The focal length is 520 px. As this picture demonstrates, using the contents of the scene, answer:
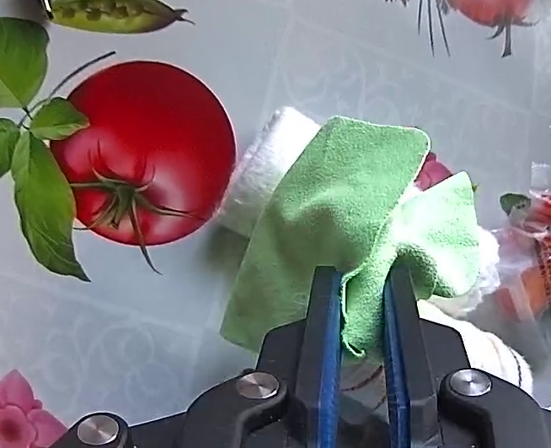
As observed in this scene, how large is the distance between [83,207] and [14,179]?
0.028 m

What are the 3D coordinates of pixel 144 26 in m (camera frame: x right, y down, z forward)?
(-0.052, -0.073, 0.184)

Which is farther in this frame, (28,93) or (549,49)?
(549,49)

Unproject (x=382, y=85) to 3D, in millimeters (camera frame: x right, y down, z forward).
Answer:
(44, -57, 205)

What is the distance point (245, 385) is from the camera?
85 mm

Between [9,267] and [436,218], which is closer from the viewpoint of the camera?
[436,218]

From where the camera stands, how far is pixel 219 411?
0.080 metres

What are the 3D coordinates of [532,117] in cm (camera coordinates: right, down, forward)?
(12.3, -4.9, 22.3)

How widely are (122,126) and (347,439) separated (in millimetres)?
143

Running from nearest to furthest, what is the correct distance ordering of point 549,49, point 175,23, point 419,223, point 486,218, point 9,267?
point 419,223, point 9,267, point 175,23, point 486,218, point 549,49

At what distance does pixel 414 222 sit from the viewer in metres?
0.128

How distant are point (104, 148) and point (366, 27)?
0.119 meters

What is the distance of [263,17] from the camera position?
195 mm

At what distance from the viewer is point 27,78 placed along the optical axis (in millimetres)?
172

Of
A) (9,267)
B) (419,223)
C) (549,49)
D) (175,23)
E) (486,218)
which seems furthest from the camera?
(549,49)

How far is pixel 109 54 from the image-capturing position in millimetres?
180

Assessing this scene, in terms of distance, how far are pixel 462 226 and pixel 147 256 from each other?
10.6 cm

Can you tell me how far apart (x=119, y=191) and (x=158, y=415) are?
0.080 m

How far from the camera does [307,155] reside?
0.140m

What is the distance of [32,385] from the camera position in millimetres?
165

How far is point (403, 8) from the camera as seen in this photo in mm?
212

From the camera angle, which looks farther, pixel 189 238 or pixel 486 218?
pixel 486 218

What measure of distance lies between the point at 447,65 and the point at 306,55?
67 millimetres
